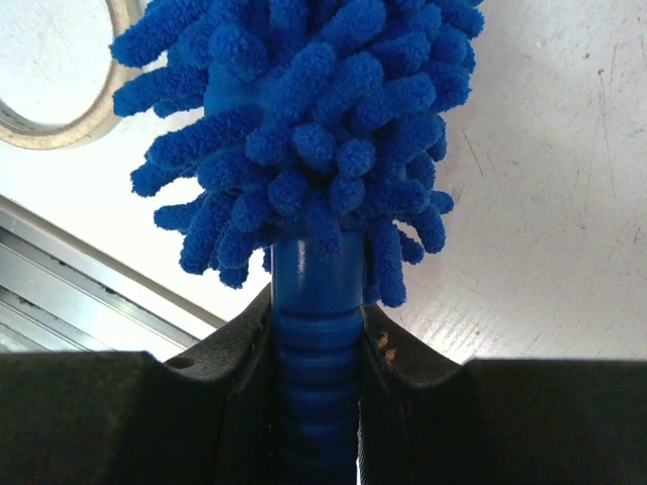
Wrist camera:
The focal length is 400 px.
pixel column 386, row 269 depth from viewpoint: 0.097 metres
depth at pixel column 165, row 148: 0.083 metres
pixel column 418, row 334 ↔ pixel column 585, row 419 distance: 0.153 metres
closer one (pixel column 309, row 219, pixel column 585, row 419): pixel column 585, row 419
